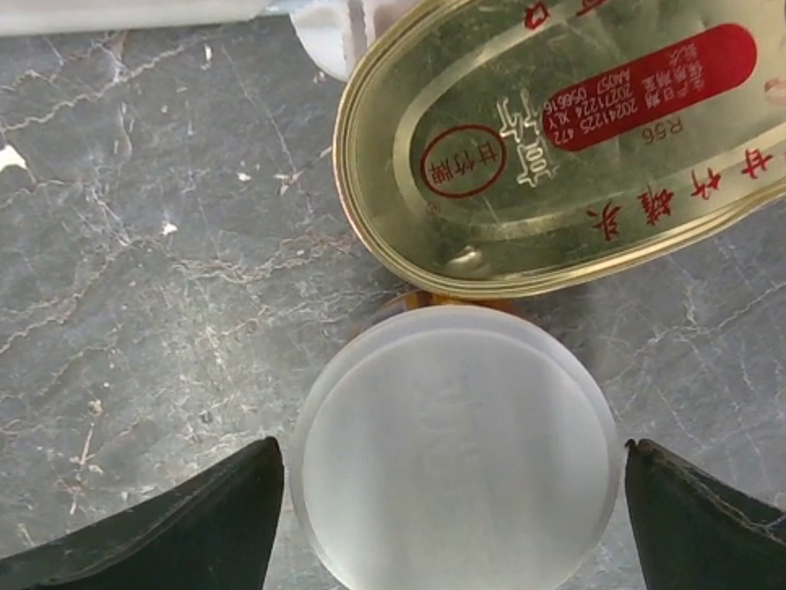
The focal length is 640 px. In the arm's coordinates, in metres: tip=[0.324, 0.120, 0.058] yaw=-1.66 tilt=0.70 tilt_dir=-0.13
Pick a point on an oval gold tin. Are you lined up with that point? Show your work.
Oval gold tin: pixel (530, 145)
Where the gripper would land if it went straight down: (451, 462)
Error right in the image ≈ 0.018 m
Error up in the image ≈ 0.072 m
Image right, in the arm's axes = (cos(yaw), sin(yaw)) = (cos(-1.66), sin(-1.66)) = (-0.089, -0.996)
Image up, in the arm's axes = (-sin(yaw), cos(yaw)) = (0.996, -0.089)
Move = error right × image right + error up × image up = 0.018 × (-0.089, -0.996) + 0.072 × (0.996, -0.089) = (0.070, -0.024) m
Target = tip + move = (0.324, 0.120) + (0.070, -0.024) = (0.394, 0.096) m
Distance to move = √(0.070² + (-0.024)²) = 0.074 m
Lined up (within 0.02 m)? 0.074 ≥ 0.02, so no
